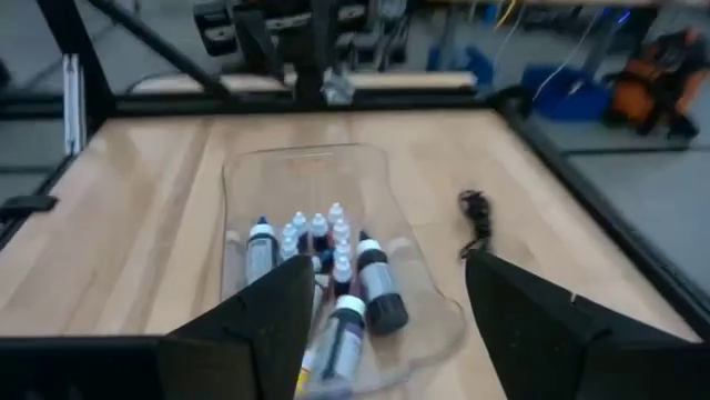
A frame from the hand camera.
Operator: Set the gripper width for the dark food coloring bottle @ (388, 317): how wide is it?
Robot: 0.029 m or so.
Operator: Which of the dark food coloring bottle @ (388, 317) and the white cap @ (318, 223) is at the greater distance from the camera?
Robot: It would be the white cap.
